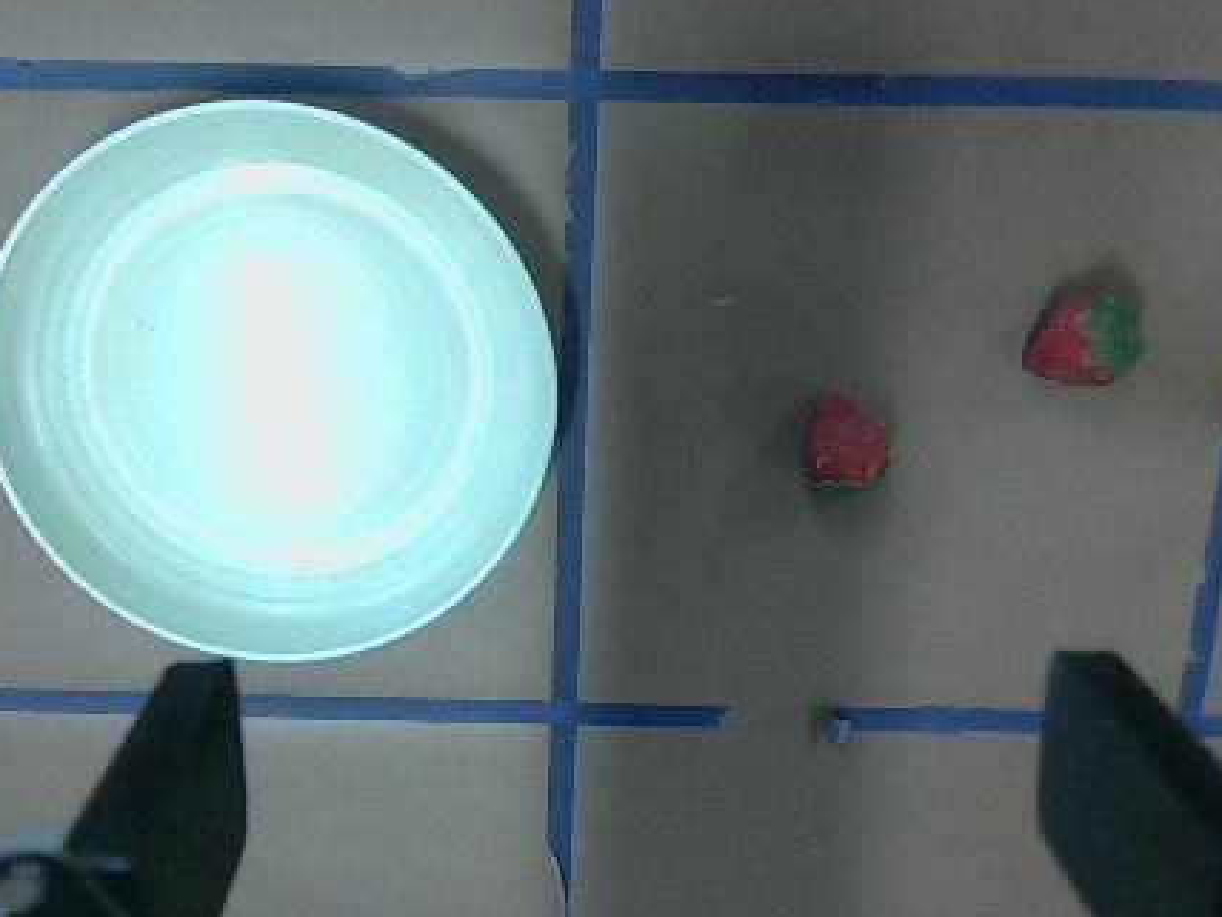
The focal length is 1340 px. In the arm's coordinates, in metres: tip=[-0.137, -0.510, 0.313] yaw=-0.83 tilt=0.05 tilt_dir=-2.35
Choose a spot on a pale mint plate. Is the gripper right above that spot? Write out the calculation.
Pale mint plate: at (269, 375)
Where the gripper would land: (593, 255)
Gap right in the image: about -0.114 m
Gap up in the image: about -0.039 m
Image right, in the arm's axes = (cos(yaw), sin(yaw)) = (cos(-0.83), sin(-0.83)) = (0.675, -0.738)
Image up, in the arm's axes = (-sin(yaw), cos(yaw)) = (0.738, 0.675)
Move = gap right * image right + gap up * image up = -0.114 * (0.675, -0.738) + (-0.039) * (0.738, 0.675) = (-0.106, 0.058) m
New position = tip + move = (-0.137, -0.510) + (-0.106, 0.058) = (-0.243, -0.452) m
Distance to move = sqrt((-0.106)^2 + 0.058^2) = 0.121 m
Lined up (within 0.02 m)? 0.121 >= 0.02, so no
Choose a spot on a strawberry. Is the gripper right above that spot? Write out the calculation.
Strawberry: at (1086, 335)
Where the gripper would land: (593, 255)
Gap right in the image: about 0.161 m
Gap up in the image: about -0.025 m
Image right, in the arm's axes = (cos(yaw), sin(yaw)) = (cos(-0.83), sin(-0.83)) = (0.675, -0.738)
Image up, in the arm's axes = (-sin(yaw), cos(yaw)) = (0.738, 0.675)
Move = gap right * image right + gap up * image up = 0.161 * (0.675, -0.738) + (-0.025) * (0.738, 0.675) = (0.090, -0.136) m
New position = tip + move = (-0.137, -0.510) + (0.090, -0.136) = (-0.047, -0.646) m
Distance to move = sqrt(0.090^2 + (-0.136)^2) = 0.163 m
Lined up (within 0.02 m)? 0.163 >= 0.02, so no
